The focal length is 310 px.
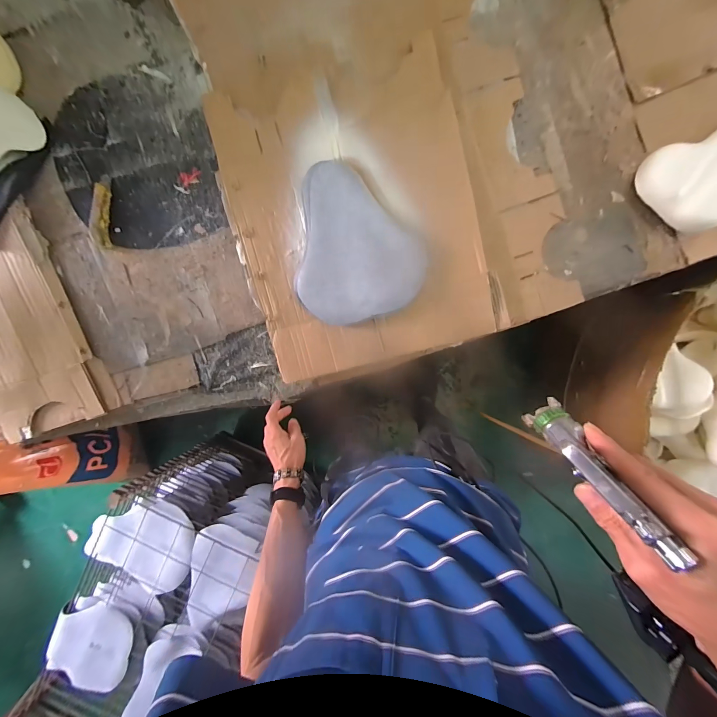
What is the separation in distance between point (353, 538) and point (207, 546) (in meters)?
0.703

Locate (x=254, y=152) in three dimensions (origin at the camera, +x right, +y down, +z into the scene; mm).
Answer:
(-218, -431, 645)

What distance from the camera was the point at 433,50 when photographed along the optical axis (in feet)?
1.986

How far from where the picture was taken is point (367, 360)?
68.1cm

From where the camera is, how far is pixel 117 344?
27.61 inches

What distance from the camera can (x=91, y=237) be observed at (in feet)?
2.149

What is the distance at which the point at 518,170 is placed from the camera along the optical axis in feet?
2.090

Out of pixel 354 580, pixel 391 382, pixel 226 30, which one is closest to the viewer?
pixel 354 580

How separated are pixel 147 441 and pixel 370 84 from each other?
1.645 meters

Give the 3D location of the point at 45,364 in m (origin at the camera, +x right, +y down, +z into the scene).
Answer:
(-0.706, 0.013, 0.694)

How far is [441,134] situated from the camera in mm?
625

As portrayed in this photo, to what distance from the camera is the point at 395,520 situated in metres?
0.397

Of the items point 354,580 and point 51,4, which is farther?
point 51,4

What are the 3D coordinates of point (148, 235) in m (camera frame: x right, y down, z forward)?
(-0.454, -0.267, 0.667)

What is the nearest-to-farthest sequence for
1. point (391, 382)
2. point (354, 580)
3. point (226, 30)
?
1. point (354, 580)
2. point (226, 30)
3. point (391, 382)

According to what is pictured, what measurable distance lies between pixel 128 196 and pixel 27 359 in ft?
1.416

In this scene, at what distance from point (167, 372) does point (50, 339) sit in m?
0.253

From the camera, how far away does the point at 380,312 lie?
2.075 ft

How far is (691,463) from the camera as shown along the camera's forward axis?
91.1 cm

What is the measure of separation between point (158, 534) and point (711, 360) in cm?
164.9

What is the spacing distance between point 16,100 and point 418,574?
1.083 meters

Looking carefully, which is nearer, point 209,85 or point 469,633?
point 469,633

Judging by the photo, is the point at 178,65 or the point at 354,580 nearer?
the point at 354,580
